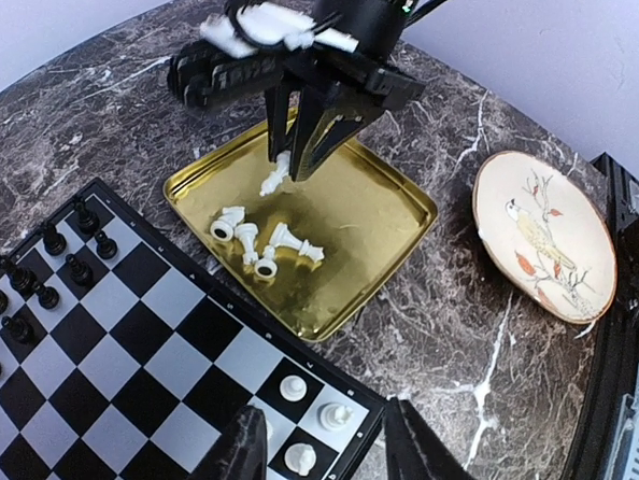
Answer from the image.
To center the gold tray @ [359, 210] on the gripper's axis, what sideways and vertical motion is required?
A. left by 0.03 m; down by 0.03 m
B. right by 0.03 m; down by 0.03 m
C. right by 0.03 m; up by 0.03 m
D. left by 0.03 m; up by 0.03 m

B

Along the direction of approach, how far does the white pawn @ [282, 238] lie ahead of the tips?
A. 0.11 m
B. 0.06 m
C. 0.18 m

C

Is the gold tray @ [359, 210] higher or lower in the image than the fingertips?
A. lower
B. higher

B

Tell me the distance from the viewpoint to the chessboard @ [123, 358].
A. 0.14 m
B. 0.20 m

B

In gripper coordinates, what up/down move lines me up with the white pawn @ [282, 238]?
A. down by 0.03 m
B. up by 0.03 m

A

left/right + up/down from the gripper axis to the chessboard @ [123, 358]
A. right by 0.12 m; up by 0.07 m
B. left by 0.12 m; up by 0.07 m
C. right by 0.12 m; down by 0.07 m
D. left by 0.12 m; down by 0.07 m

D

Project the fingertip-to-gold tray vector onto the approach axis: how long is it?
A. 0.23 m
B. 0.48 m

A

